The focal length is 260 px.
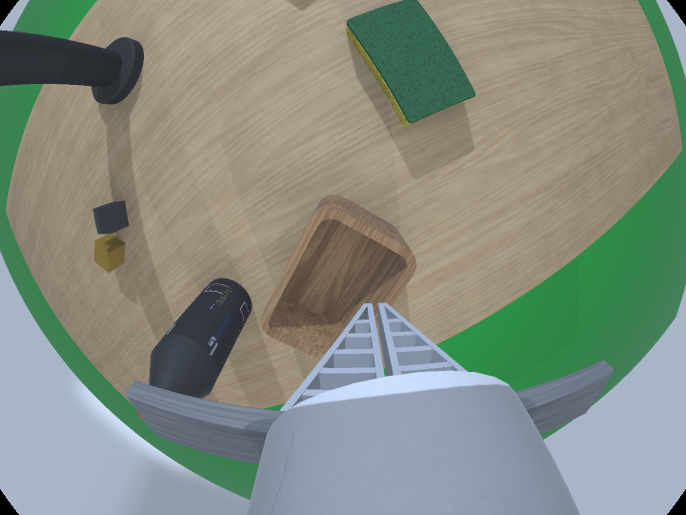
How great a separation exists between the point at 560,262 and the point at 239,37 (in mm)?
482

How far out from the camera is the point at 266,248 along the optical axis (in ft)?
0.88

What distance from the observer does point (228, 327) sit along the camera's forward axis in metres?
0.23

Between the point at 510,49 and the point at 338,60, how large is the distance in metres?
0.20

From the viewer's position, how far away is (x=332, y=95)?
0.21 meters

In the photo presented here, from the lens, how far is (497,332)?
56.71 inches

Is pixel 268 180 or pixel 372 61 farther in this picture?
pixel 268 180

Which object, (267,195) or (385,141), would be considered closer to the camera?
(385,141)

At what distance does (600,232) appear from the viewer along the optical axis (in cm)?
25.3

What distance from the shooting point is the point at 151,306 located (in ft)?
1.00

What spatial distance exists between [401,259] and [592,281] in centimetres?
215.3

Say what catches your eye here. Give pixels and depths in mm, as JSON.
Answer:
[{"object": "block", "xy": [110, 217], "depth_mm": 221}, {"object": "sponge", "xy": [410, 59], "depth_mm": 169}, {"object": "bin", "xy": [336, 276], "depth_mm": 277}, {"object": "bottle", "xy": [200, 340], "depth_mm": 190}]

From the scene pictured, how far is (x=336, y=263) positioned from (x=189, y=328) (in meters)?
0.16

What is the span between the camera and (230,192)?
0.24 meters

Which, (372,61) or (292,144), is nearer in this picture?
(372,61)

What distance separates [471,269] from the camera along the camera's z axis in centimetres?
27.7

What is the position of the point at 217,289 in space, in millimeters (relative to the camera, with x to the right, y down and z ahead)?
(-138, 35, 259)

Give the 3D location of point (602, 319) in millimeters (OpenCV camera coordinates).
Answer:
(2398, 567, 1460)
